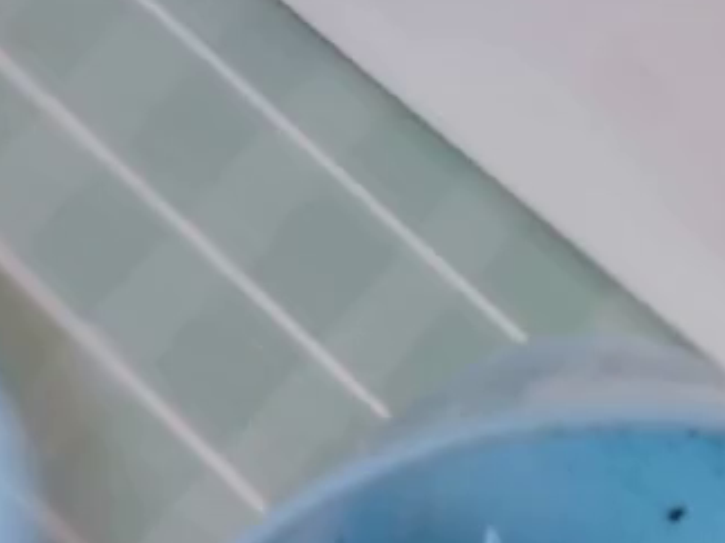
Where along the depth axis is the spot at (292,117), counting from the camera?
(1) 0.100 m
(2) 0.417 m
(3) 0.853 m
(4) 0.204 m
2
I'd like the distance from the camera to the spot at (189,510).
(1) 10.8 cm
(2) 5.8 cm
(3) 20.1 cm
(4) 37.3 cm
4
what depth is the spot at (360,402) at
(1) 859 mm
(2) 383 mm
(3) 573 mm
2
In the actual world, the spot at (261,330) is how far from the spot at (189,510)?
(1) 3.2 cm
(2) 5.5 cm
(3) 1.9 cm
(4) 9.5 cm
2
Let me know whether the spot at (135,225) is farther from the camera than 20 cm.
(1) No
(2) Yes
2
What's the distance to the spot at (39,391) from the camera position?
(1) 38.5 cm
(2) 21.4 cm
1
